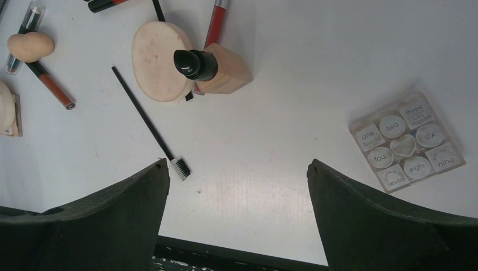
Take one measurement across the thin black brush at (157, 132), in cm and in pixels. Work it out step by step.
Physical size: about 17.5 cm
Edges: (113, 66), (187, 176)
Size in the image = sqrt((187 - 113)^2 + (176 - 66)^2) = 133 px
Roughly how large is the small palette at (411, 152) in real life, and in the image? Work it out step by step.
Physical size: about 6.9 cm
Edges: (385, 107), (426, 178)
Size in the image = sqrt((426 - 385)^2 + (178 - 107)^2) = 82 px
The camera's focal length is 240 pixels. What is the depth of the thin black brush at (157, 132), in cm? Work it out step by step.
Depth = focal length * physical size / size in the image = 240 * 17.5 / 133 = 31.6 cm
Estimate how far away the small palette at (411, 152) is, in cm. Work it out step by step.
Depth = focal length * physical size / size in the image = 240 * 6.9 / 82 = 20.2 cm
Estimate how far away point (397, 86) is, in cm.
21.5
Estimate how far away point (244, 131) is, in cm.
27.0
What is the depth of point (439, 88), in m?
0.205
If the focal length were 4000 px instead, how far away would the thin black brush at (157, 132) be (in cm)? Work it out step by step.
Depth = focal length * physical size / size in the image = 4000 * 17.5 / 133 = 526.3 cm
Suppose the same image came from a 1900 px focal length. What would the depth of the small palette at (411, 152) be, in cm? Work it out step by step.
Depth = focal length * physical size / size in the image = 1900 * 6.9 / 82 = 159.9 cm
